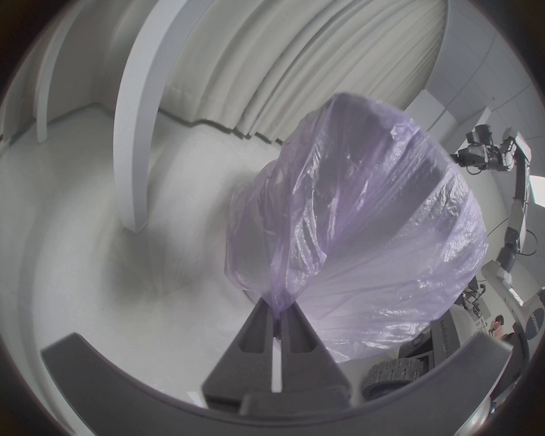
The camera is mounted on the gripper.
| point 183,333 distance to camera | 12 cm. |
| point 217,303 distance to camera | 16 cm. |
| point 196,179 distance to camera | 28 cm. |
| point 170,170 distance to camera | 26 cm. |
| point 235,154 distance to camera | 46 cm. |
